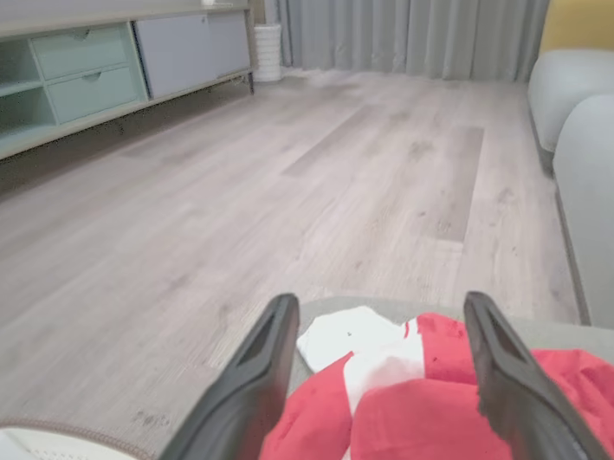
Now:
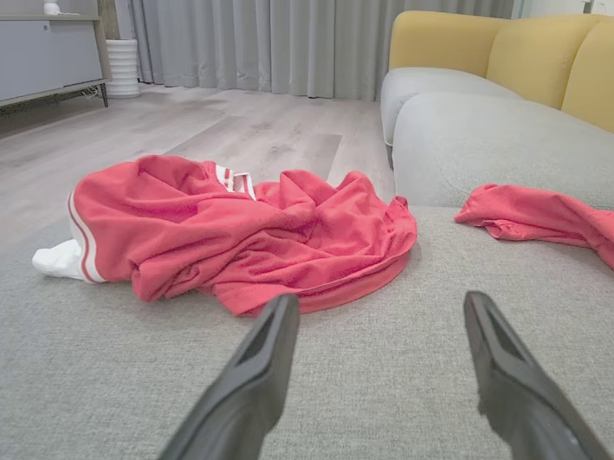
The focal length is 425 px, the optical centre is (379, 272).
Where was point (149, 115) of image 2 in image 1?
[291, 104]
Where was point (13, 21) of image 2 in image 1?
[176, 17]
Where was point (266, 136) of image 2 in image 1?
[405, 129]
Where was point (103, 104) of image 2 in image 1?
[249, 91]
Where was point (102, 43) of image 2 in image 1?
[251, 31]
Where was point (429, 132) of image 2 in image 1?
out of view
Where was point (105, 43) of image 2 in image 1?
[253, 31]
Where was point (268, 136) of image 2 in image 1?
[408, 129]
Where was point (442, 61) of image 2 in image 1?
[607, 40]
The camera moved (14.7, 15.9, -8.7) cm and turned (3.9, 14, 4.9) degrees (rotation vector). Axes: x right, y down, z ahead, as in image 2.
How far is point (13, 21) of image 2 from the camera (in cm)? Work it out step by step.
In image 1: (176, 17)
Lens distortion: too large to triangulate
Estimated depth ≈ 178.4 cm
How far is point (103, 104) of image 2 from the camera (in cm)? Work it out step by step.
In image 1: (249, 91)
Lens distortion: too large to triangulate
Estimated depth ≈ 267.1 cm
